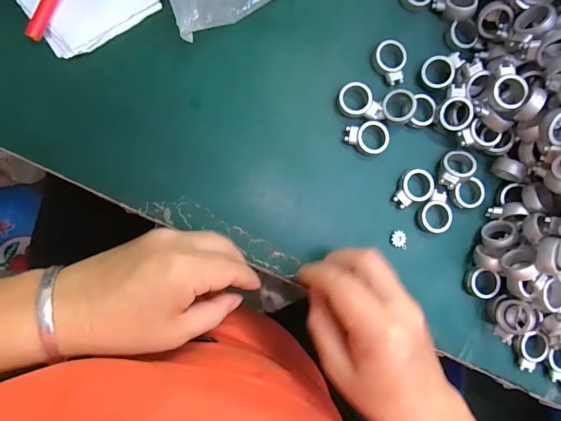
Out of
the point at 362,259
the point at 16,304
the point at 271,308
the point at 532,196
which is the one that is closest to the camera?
the point at 16,304

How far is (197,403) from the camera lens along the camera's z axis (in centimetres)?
21.0

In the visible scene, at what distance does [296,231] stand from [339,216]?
0.117ft

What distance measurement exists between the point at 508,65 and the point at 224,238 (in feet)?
0.805

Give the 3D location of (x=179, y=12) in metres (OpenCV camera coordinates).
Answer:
(-0.064, -0.126, 0.249)

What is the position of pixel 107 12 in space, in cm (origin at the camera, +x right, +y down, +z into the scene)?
(-12.1, -13.9, 27.6)

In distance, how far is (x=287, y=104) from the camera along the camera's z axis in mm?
298

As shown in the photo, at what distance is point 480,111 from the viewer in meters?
0.290

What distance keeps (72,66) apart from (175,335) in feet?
0.661

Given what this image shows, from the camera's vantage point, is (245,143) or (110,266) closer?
(110,266)

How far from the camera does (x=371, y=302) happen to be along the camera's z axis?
22.8cm

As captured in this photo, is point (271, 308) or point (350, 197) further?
point (271, 308)

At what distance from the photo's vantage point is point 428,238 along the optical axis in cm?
30.7

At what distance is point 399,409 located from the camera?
0.738 ft

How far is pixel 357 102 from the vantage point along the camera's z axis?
0.302 m

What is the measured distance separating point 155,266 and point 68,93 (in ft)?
0.515

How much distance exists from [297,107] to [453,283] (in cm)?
19.0

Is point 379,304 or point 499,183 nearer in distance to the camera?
point 379,304

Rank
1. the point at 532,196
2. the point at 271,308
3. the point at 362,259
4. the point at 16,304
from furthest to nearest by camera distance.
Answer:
the point at 271,308 → the point at 532,196 → the point at 362,259 → the point at 16,304

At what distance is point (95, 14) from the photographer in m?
0.275

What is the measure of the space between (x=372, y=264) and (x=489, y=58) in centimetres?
20.1

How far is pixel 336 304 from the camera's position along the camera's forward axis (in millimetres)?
235

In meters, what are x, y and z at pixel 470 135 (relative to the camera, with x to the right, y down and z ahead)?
(0.149, -0.058, 0.297)
